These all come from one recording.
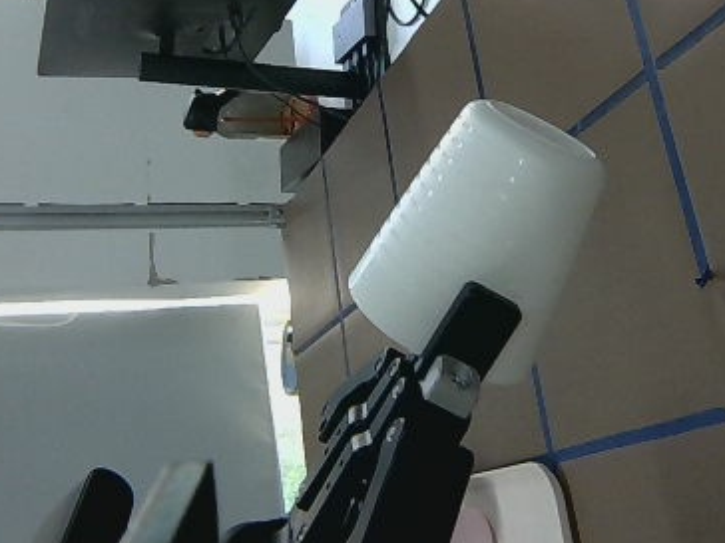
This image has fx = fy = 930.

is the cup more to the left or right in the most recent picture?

right

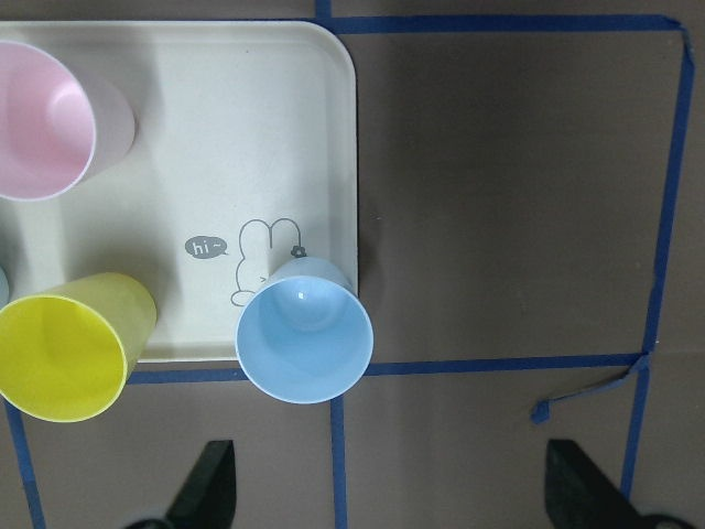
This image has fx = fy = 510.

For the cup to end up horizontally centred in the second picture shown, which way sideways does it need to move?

right

